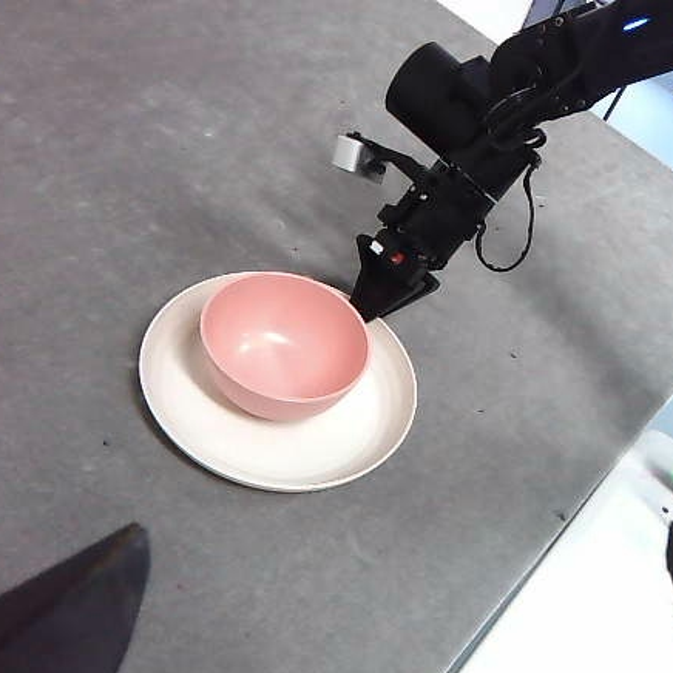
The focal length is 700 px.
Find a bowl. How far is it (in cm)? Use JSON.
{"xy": [284, 340], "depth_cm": 54.7}
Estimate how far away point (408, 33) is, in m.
1.007
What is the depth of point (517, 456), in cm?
56.9
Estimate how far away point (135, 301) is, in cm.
54.8
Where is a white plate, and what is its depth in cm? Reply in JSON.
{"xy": [323, 451], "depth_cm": 50.6}
